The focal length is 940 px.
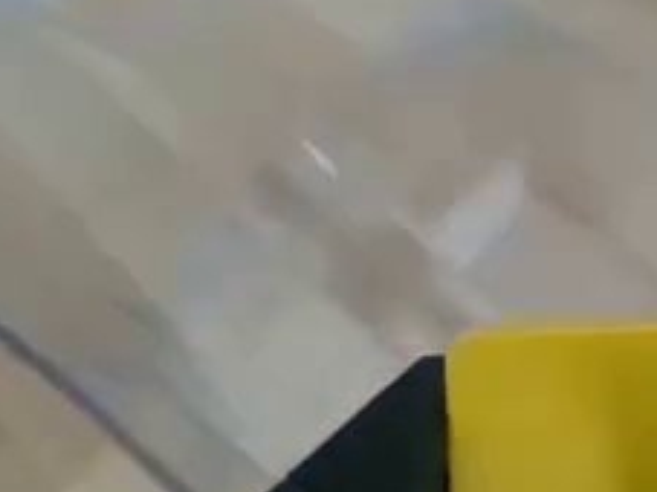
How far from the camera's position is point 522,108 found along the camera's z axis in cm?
26.2

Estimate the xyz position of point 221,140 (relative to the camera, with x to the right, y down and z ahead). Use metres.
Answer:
(-0.029, -0.030, 0.273)

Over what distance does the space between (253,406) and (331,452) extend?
15.8cm

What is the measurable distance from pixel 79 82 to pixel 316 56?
6.9cm

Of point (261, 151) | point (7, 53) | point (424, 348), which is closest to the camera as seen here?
point (424, 348)

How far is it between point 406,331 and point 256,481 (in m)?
0.052

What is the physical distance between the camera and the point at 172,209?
0.266 meters

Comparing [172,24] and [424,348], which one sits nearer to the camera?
[424,348]

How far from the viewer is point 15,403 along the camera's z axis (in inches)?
9.81

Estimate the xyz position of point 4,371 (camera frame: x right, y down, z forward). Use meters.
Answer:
(-0.080, 0.032, 0.253)

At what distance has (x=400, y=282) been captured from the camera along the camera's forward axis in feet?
0.806

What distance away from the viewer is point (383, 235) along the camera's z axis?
25.2 cm

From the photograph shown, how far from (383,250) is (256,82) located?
6.7 centimetres

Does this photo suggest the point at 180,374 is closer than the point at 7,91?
Yes

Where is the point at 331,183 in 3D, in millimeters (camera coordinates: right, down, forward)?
(2, -17, 261)

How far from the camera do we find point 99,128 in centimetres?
28.1

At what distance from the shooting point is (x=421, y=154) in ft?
0.856

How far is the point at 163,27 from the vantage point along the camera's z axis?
29.3cm

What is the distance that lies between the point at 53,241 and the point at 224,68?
0.069m

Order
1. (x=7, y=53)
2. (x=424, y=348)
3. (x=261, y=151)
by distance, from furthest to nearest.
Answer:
1. (x=7, y=53)
2. (x=261, y=151)
3. (x=424, y=348)

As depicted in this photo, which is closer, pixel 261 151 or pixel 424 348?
pixel 424 348

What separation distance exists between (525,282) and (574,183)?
3.2cm

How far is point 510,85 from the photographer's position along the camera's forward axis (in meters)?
0.266
